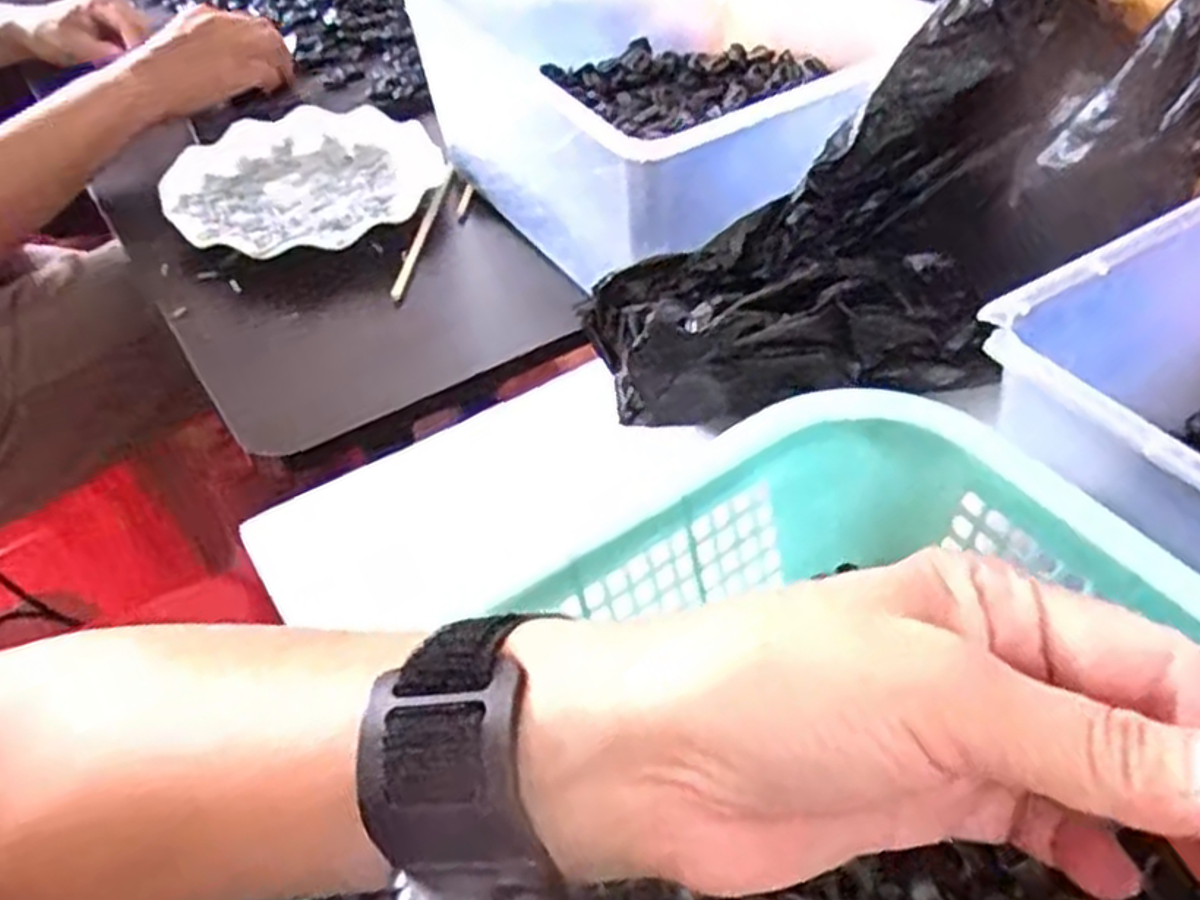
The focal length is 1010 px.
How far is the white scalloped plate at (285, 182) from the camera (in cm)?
70.7
